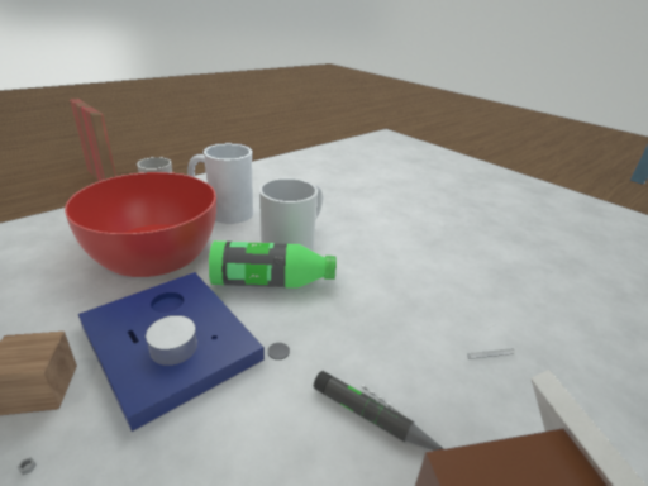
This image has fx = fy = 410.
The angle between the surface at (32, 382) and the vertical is 0 deg.
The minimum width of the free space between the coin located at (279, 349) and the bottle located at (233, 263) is 7.9 centimeters.
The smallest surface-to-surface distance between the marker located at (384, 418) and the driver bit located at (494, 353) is 11.1 centimeters.
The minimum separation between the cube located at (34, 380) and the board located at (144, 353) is 1.7 centimeters.
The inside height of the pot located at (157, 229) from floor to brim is 7.3 centimeters.
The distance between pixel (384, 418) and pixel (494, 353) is 15.7 centimeters.
